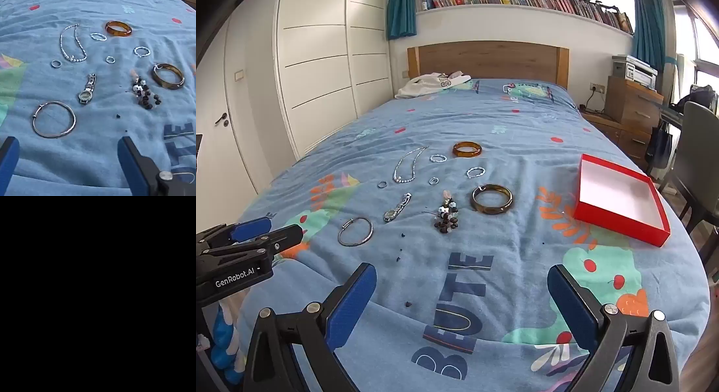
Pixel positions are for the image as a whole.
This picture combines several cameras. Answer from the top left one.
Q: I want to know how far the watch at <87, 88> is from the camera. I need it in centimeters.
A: 34.1 cm, roughly.
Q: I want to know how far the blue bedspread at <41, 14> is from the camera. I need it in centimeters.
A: 52.5 cm, roughly.
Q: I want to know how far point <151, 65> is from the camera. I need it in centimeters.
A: 39.9 cm, roughly.
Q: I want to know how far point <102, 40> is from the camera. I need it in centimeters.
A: 44.8 cm, roughly.
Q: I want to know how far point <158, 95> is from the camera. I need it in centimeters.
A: 34.0 cm, roughly.
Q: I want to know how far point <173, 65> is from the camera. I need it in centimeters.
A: 39.5 cm, roughly.
